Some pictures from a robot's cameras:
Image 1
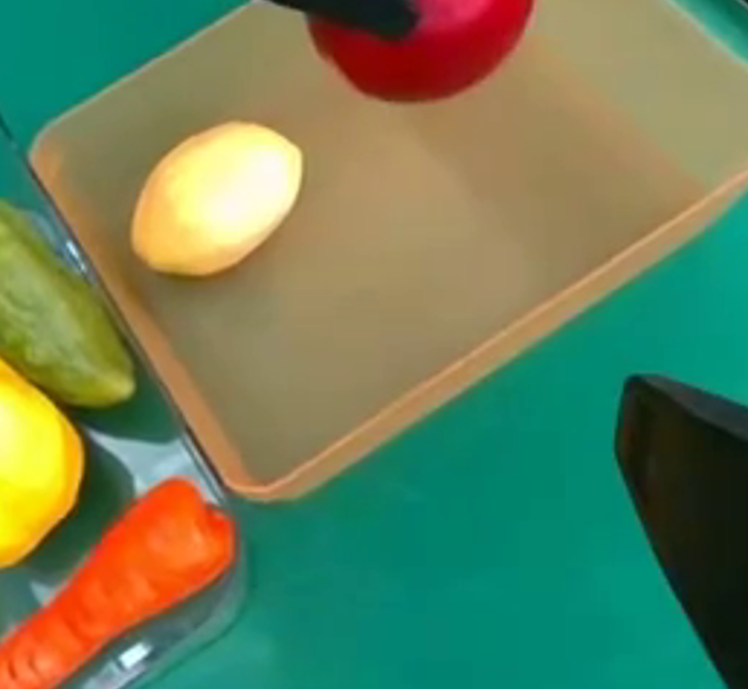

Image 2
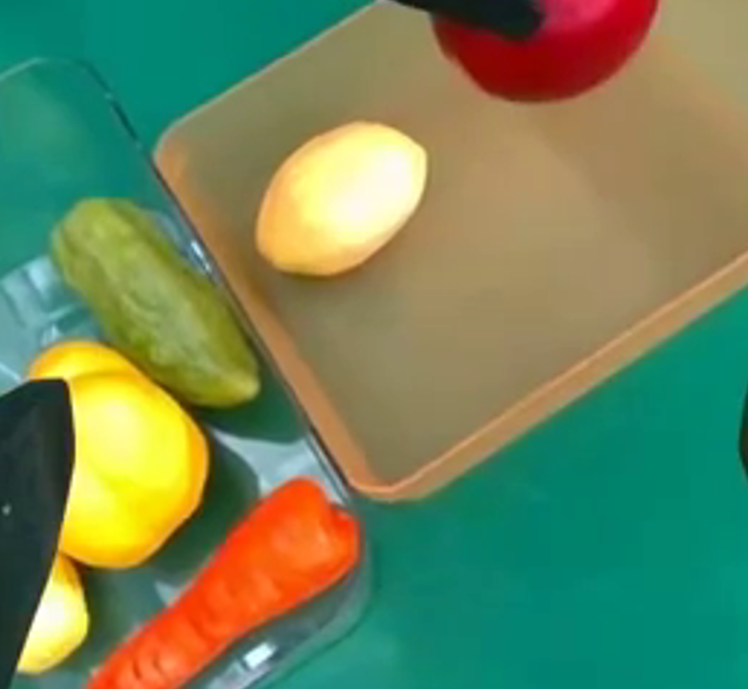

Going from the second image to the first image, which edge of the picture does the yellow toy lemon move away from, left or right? Right
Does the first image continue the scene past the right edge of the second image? Yes
